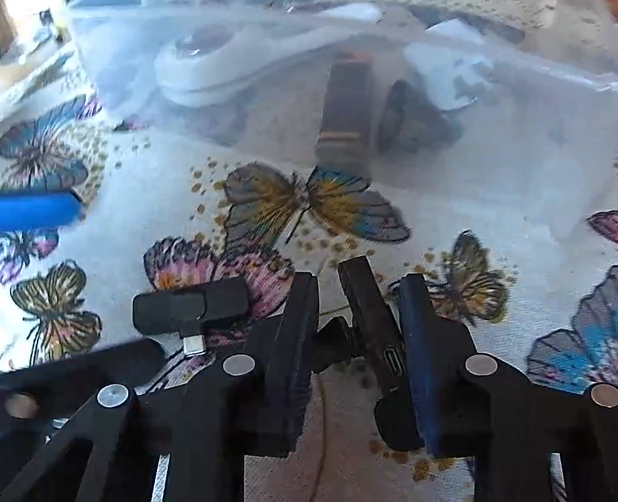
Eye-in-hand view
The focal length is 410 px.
### Please tell me the depth of the surface at x=137, y=91 as seen from the camera.
A. 12 inches
B. 7 inches
C. 20 inches
B

### Could you tell me how far apart the surface at x=248, y=49 and the surface at x=14, y=57 really are?
A. 15 inches
B. 7 inches
C. 30 inches
D. 63 inches
A

### Can you tell how far the surface at x=431, y=448 is from the camera?
A. 2 inches
B. 1 inch
C. 5 inches
D. 3 inches
D

### Depth check: which is nearer the camera, the surface at x=312, y=21 or the surface at x=453, y=253?
A. the surface at x=453, y=253
B. the surface at x=312, y=21
B

### How far away from the viewer does the surface at x=109, y=252 sit?
A. 3 inches
B. 6 inches
C. 2 inches
D. 13 inches
B

### Tell me how far into the scene the surface at x=14, y=57 sits, measured from the camera.
A. 7 inches
B. 13 inches
C. 41 inches
D. 23 inches
B

### Say the depth of the surface at x=248, y=49.
A. 8 inches
B. 5 inches
C. 19 inches
D. 12 inches
B

